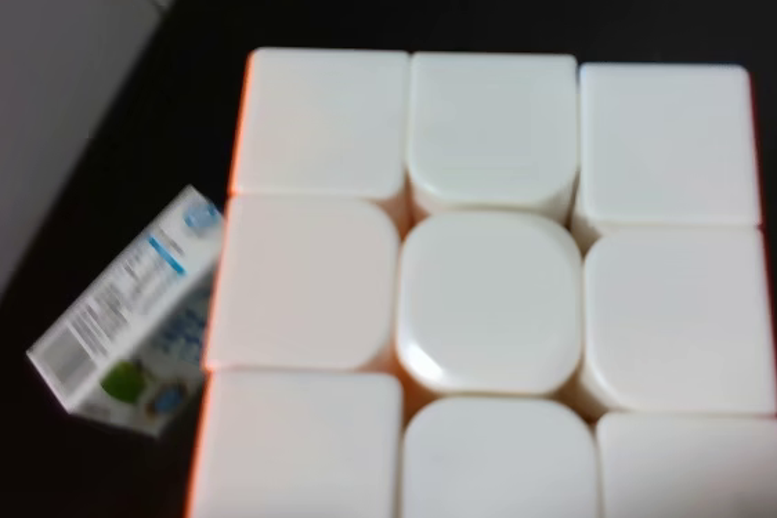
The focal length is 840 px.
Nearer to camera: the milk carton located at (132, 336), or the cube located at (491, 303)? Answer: Closer: the cube
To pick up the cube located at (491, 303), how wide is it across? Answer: That'd be about 1.8 centimetres.
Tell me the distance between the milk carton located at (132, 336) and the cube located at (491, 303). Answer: My estimate is 31.7 centimetres.
